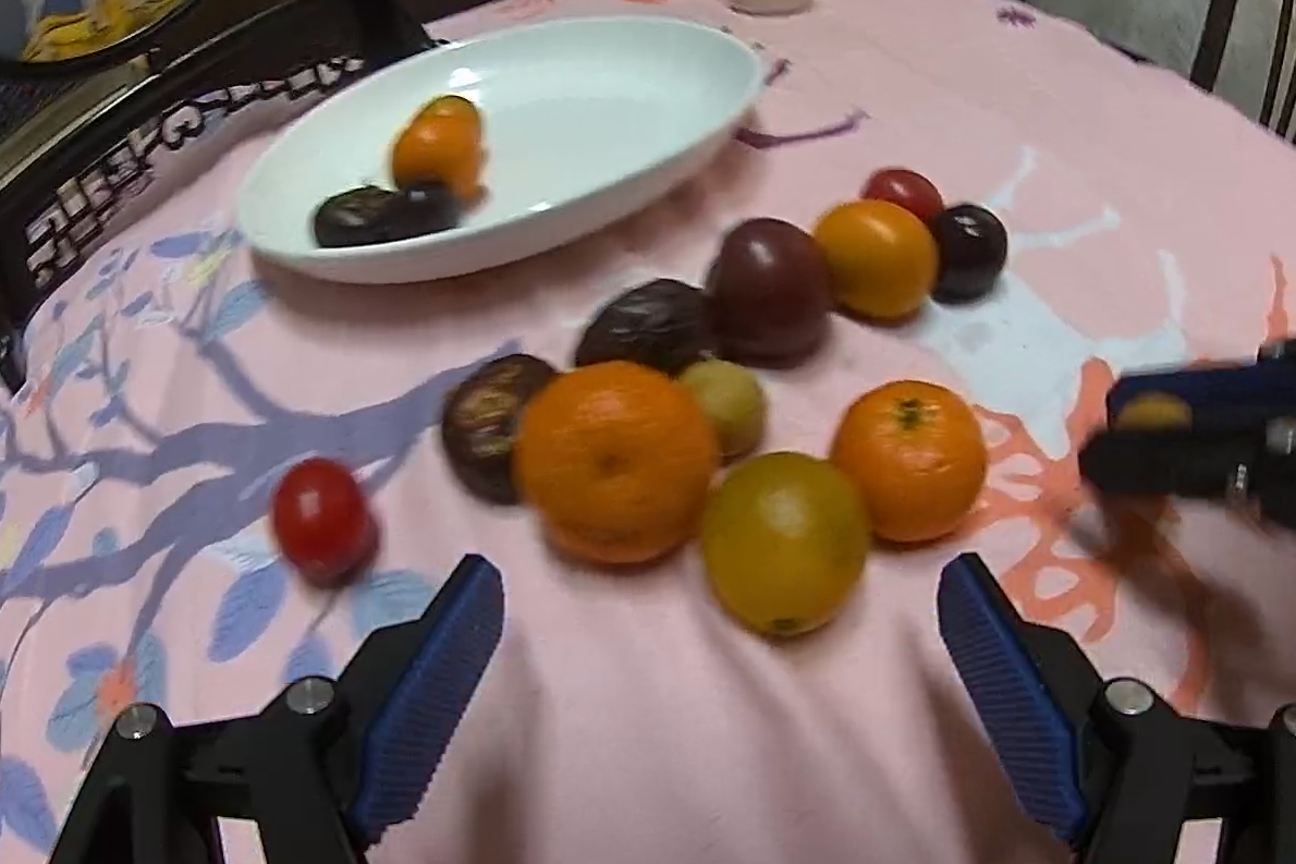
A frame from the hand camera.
please estimate depth for the red tomato
[metres] Just the number.
0.144
Tell me if the yellow-green fruit would slide into a 0.06 metres opening without touching the sides. Reply YES or NO.
YES.
What's the z-distance of the yellow-green fruit from the camera? [metres] Just the number.
0.125
